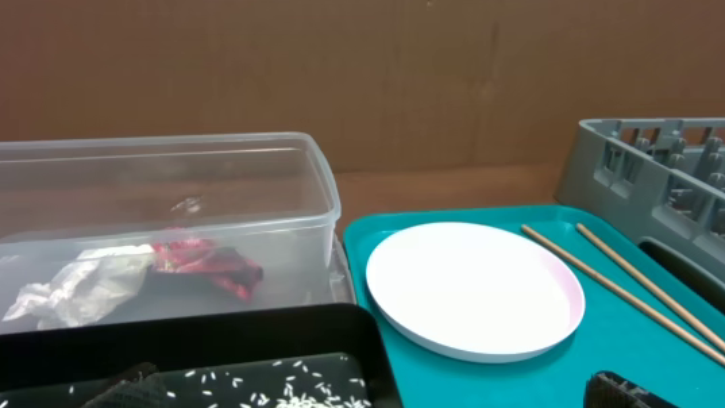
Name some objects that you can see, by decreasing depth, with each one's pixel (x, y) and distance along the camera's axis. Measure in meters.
white plate: [459, 291], 0.394 m
crumpled silver wrapper: [99, 281], 0.300 m
red wrapper: [226, 268], 0.295 m

